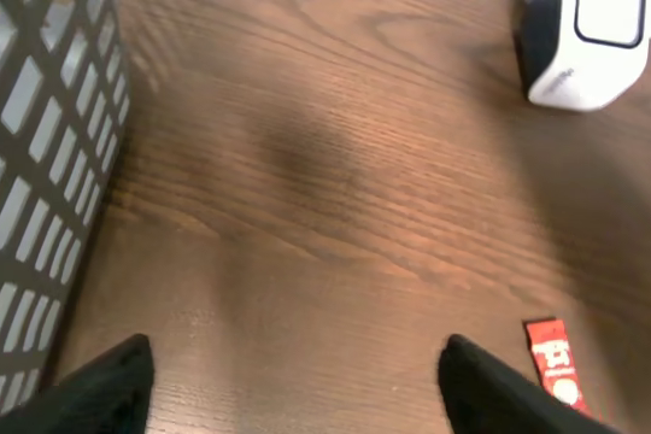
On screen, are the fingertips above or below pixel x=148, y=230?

The fingertips appear below pixel x=148, y=230 in the photo.

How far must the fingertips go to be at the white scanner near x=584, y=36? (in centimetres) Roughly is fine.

41 cm from the fingertips.

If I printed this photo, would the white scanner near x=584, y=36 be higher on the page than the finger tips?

Yes.

